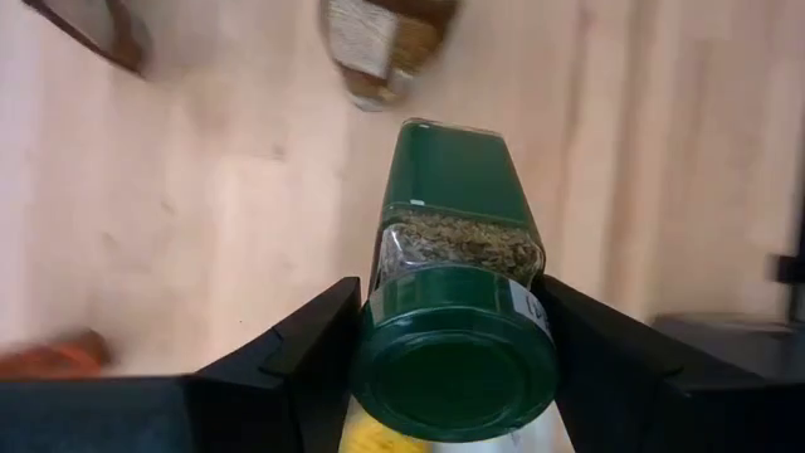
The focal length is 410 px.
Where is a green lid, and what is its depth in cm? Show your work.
Location: (454, 370)
Edges: (356, 354), (554, 354)
Size in the image = 554 - 356 = 198 px
Real size ~ 3.9 cm
Distance = focal length * real size / size in the image = 410 * 3.9 / 198 = 8.1 cm
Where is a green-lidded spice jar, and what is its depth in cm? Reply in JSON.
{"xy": [455, 239], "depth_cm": 9.6}
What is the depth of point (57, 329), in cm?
31.8
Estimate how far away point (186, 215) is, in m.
0.325
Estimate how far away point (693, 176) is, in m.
0.368
